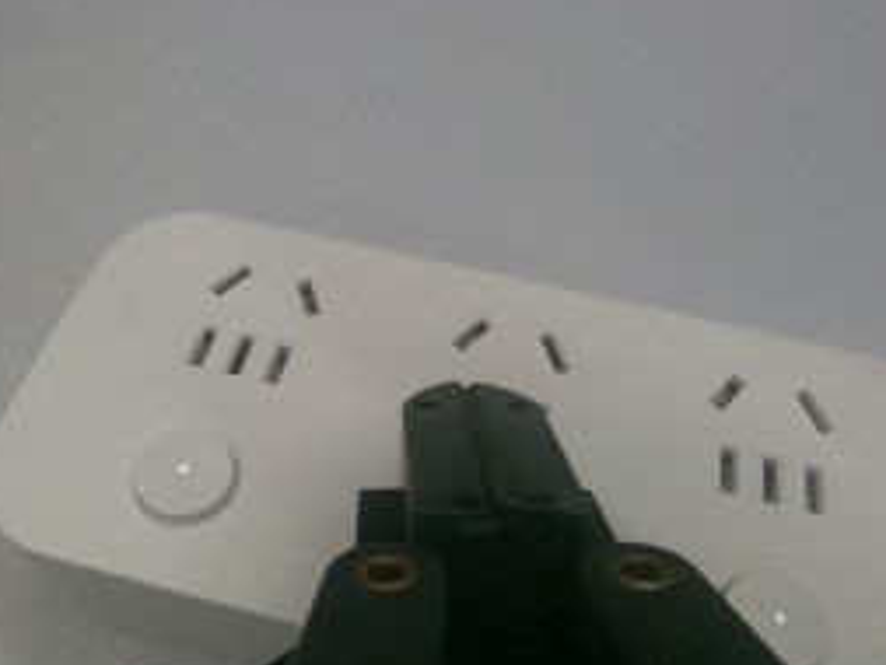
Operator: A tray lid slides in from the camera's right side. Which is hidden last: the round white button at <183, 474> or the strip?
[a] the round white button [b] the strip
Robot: a
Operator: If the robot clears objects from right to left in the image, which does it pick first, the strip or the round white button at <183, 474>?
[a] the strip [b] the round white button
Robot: a
